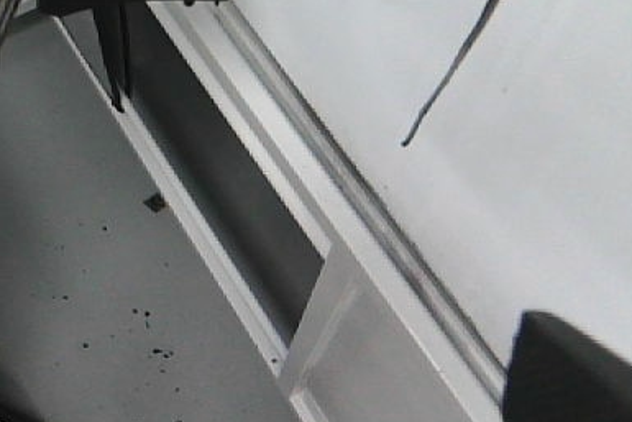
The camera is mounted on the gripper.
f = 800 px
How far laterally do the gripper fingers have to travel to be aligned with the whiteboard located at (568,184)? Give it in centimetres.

9.1 centimetres to the right

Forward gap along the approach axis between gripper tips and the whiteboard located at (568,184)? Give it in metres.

0.099 metres

